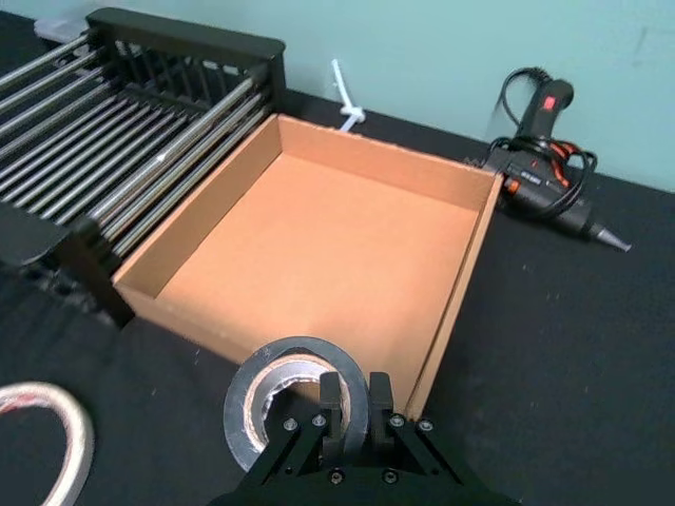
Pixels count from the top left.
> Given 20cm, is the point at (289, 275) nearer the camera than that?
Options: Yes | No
No
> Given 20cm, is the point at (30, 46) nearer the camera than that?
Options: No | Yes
No
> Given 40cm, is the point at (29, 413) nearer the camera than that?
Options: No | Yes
Yes
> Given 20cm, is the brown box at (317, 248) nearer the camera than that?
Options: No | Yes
No
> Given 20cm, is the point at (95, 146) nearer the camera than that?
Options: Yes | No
No
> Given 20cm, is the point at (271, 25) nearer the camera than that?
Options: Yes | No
No
